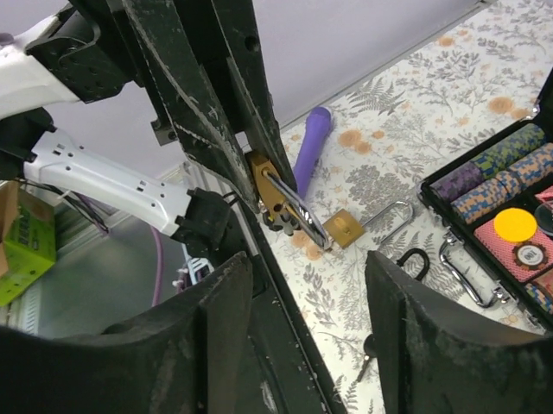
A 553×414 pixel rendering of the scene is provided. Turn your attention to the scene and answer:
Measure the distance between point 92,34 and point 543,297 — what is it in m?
0.493

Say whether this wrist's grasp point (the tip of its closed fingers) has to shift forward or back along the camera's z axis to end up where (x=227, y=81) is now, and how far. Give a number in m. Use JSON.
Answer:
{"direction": "forward", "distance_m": 0.073}

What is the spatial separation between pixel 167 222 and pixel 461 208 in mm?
402

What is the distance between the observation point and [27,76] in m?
0.337

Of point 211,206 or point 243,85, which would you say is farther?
point 211,206

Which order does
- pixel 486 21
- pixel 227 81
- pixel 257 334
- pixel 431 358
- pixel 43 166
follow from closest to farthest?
1. pixel 431 358
2. pixel 227 81
3. pixel 43 166
4. pixel 257 334
5. pixel 486 21

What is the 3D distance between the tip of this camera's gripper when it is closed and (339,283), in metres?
0.418

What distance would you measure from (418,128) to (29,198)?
87.9cm

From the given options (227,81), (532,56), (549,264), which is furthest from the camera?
(532,56)

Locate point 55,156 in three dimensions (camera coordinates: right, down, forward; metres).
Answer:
(-0.269, -0.062, 0.481)

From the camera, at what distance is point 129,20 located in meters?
0.198

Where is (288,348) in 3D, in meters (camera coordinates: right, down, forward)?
(0.017, 0.200, 0.525)

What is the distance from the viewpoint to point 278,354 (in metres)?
0.524

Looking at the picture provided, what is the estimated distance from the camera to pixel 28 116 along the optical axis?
474 millimetres

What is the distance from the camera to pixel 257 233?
2.182 ft

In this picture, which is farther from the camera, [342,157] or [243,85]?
[342,157]

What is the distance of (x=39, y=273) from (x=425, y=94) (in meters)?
0.883

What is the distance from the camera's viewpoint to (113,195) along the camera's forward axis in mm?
508

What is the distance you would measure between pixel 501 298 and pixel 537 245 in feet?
0.290

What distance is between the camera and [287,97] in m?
0.855

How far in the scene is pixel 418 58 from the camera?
2.471 feet

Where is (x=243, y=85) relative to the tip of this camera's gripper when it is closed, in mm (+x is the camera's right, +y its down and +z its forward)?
(-29, -82, 45)

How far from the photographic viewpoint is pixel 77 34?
287mm

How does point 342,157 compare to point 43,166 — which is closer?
point 43,166

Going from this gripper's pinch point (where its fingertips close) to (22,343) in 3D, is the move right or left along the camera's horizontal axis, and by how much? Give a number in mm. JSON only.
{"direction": "left", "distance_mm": 38}

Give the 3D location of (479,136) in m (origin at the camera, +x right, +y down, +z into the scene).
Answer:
(0.333, -0.116, 0.586)

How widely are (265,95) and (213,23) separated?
4.9 cm
